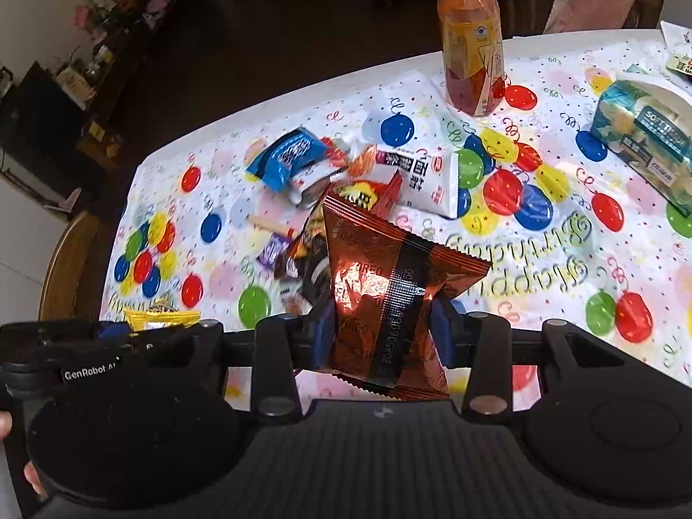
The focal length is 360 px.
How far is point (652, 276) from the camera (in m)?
0.28
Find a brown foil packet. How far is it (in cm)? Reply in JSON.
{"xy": [387, 273], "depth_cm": 14.0}
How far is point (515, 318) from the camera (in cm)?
30.9
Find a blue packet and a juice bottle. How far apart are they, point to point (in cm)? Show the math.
Blue packet: at (295, 148), depth ≈ 38.4 cm
Juice bottle: at (468, 9), depth ≈ 30.3 cm
Difference in the image plane ≈ 21.7 cm
Depth difference = 38.4 − 30.3 = 8.1 cm
Straight-line distance = √(difference in the image plane² + depth difference²) = √(21.7² + 8.1²) = 23.2 cm
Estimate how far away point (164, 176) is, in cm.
52.8
